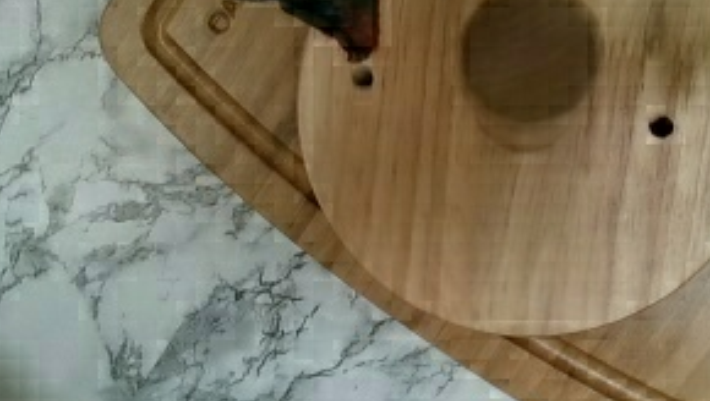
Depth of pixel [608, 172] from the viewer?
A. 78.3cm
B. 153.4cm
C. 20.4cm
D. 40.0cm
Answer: C
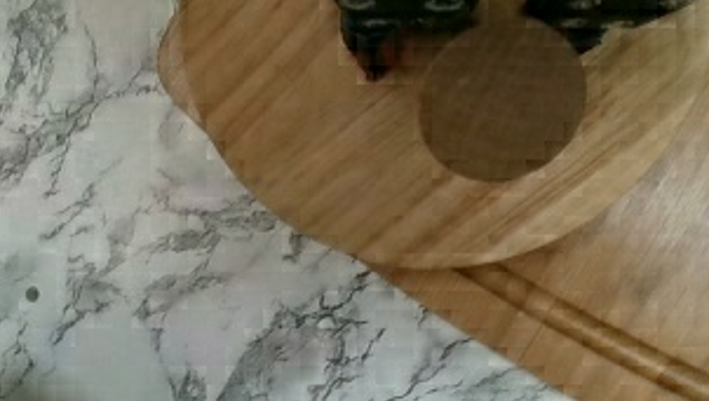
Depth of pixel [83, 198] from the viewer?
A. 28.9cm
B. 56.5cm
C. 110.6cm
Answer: A
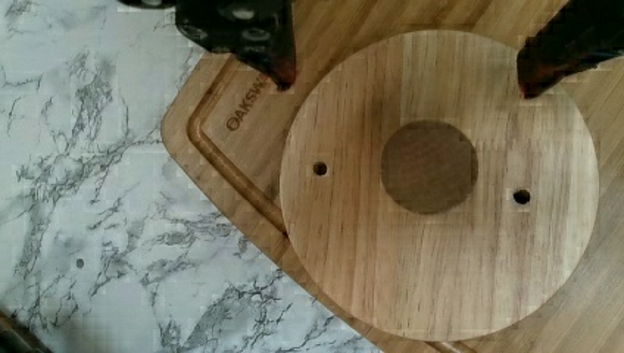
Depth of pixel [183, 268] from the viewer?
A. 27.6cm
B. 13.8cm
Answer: A
